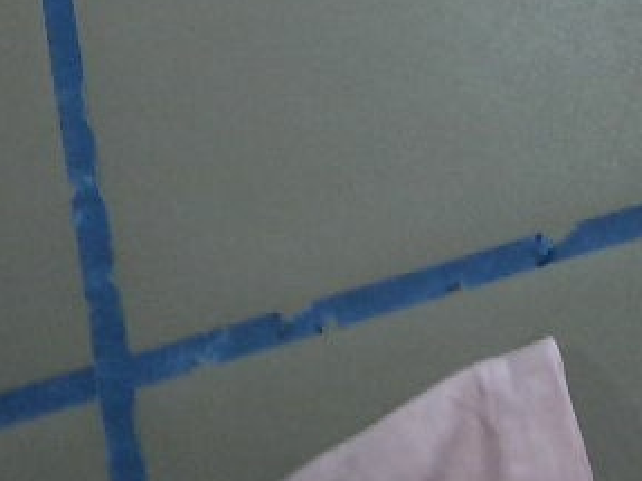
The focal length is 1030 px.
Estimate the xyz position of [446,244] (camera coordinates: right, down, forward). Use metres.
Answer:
(0.036, 0.001, 0.300)

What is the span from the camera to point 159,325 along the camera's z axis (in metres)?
0.306

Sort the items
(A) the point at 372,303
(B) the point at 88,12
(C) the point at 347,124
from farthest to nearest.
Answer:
(B) the point at 88,12 > (C) the point at 347,124 > (A) the point at 372,303

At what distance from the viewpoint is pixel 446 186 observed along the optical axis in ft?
1.004

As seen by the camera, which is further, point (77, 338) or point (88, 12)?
point (88, 12)

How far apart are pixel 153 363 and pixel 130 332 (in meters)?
0.012

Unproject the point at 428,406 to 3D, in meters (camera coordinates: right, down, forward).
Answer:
(0.029, 0.044, 0.281)

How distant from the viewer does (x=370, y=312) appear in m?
0.296

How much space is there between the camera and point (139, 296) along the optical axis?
0.310m

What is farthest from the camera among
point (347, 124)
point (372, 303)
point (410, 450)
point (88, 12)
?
point (88, 12)

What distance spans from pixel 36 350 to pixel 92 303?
19mm

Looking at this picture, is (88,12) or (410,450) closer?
(410,450)

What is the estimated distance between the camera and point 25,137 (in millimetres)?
336

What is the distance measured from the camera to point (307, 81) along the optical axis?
1.073 feet

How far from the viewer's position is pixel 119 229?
0.319m

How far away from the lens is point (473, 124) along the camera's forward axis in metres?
0.312

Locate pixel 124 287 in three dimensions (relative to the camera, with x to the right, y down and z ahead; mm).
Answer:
(-56, 13, 312)

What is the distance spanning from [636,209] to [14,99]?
0.647 feet

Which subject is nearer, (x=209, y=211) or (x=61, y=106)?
(x=209, y=211)

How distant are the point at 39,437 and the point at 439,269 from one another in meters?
0.117

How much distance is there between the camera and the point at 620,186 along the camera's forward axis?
29.7 centimetres

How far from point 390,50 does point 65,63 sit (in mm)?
105
